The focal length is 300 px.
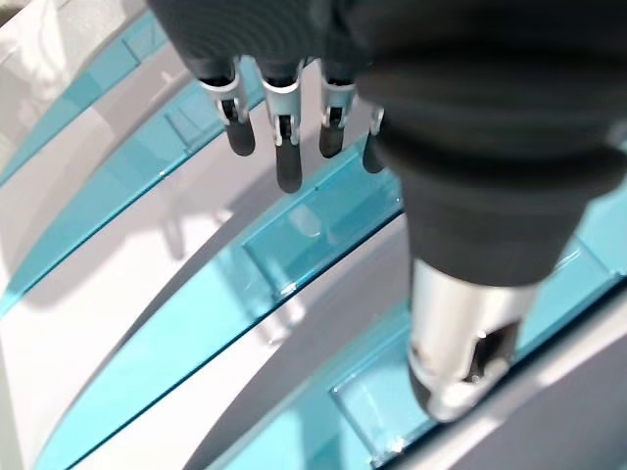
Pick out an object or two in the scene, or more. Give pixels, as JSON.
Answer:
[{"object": "clear label holder", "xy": [313, 231]}]

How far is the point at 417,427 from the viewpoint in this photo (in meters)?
0.111
